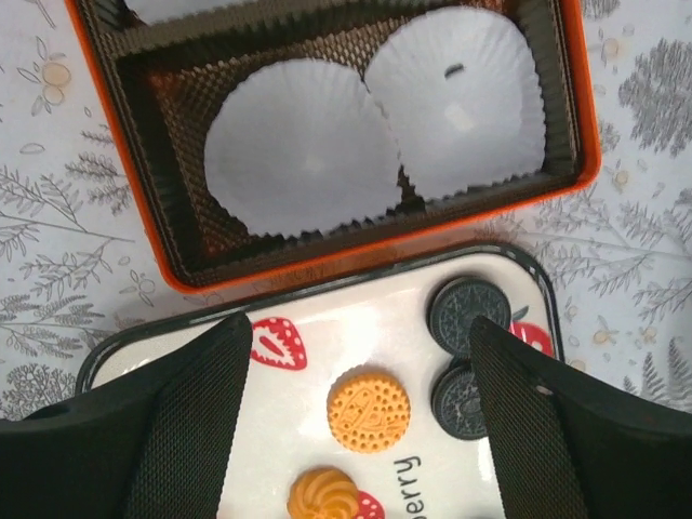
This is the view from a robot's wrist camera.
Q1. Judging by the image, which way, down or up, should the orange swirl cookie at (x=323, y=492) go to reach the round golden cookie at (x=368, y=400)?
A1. up

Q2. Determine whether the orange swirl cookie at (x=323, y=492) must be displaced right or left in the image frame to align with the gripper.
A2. right

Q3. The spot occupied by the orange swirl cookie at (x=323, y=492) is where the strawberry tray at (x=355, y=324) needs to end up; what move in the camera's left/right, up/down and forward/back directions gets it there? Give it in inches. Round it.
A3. left by 1 inch / down by 4 inches / forward by 0 inches

